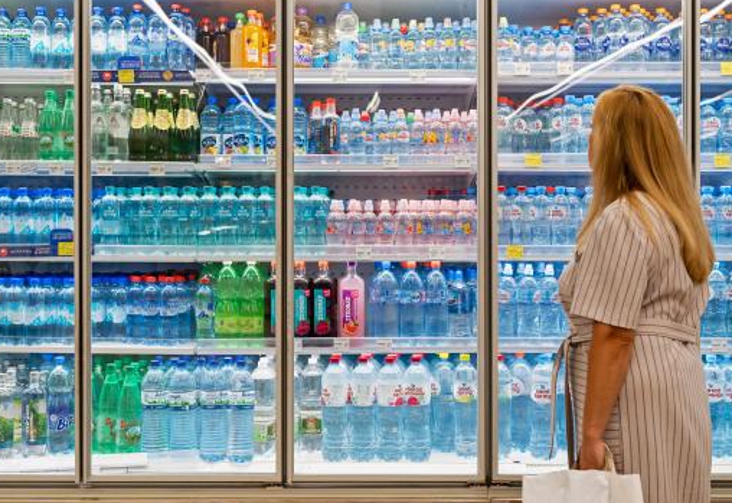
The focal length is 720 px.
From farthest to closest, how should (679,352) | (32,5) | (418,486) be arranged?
(32,5), (418,486), (679,352)

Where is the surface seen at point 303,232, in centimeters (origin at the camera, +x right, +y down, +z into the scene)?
(-27, -8, 317)

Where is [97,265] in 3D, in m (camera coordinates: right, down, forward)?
(-1.24, 0.07, 3.39)

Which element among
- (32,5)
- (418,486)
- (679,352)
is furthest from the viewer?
(32,5)

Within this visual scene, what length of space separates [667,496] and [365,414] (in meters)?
1.49

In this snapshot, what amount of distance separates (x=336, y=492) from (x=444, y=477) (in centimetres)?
42

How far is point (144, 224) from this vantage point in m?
3.17

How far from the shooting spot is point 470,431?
10.3 feet

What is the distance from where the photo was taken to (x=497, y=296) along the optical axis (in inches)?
109

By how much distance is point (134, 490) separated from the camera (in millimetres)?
2810

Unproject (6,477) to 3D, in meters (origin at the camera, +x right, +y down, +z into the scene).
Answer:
(-1.38, 0.87, 2.84)

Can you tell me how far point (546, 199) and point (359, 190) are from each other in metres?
0.86

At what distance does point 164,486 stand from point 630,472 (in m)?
1.78

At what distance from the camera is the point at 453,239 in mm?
3080

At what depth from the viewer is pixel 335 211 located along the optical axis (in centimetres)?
312

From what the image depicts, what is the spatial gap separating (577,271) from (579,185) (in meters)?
1.44

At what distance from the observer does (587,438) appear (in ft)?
6.16

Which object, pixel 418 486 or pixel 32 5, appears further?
pixel 32 5

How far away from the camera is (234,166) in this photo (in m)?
2.93

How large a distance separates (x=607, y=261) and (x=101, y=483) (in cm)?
211

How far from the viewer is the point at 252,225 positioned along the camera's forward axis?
10.3ft

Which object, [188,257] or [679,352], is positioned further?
[188,257]
